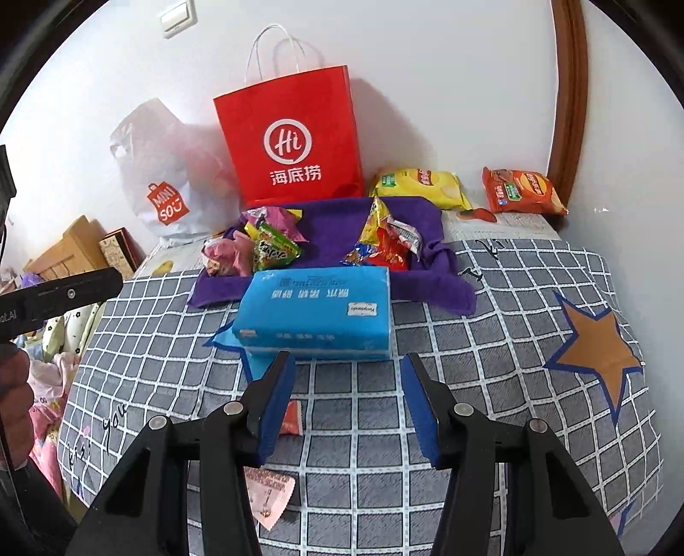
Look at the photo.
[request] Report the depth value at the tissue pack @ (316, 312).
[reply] 9.5 inches
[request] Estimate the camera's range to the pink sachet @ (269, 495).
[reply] 6.4 inches
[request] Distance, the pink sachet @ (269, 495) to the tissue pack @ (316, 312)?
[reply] 6.8 inches
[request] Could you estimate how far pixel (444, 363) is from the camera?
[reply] 9.7 inches
